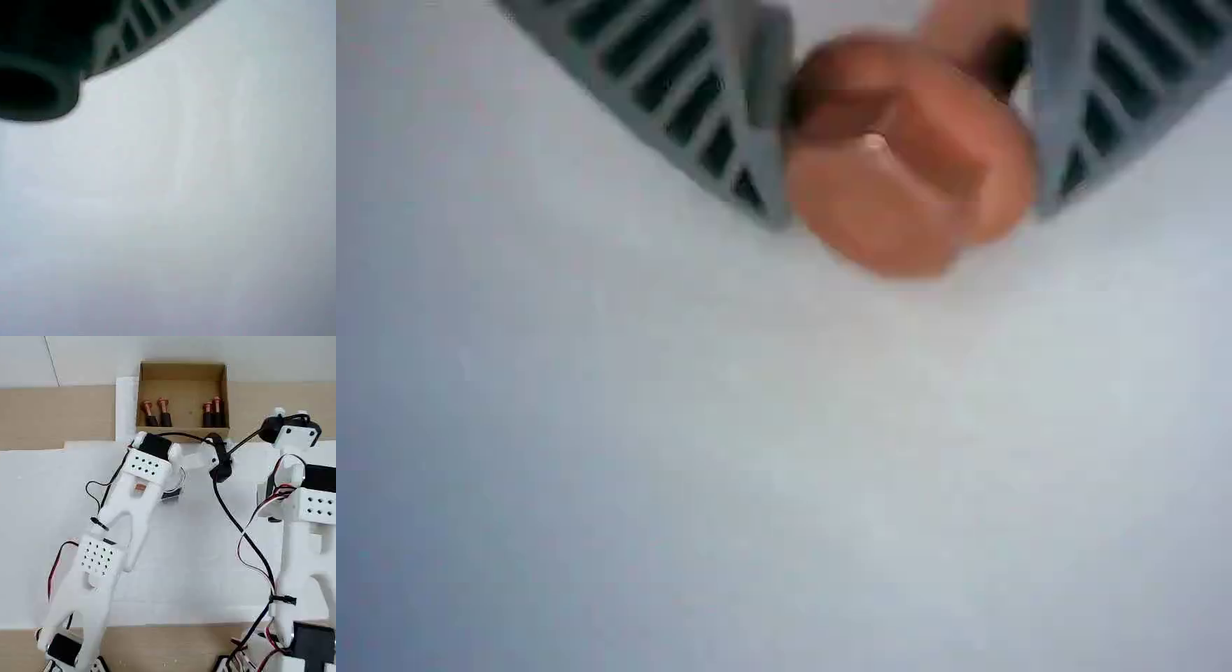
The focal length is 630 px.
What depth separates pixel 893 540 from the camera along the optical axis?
0.510ft

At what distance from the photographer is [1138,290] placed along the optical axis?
13.2cm

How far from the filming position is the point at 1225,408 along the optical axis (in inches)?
5.37

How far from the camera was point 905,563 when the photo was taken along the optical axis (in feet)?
0.516

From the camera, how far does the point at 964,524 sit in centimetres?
15.3

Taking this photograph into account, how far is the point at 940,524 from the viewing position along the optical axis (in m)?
0.154
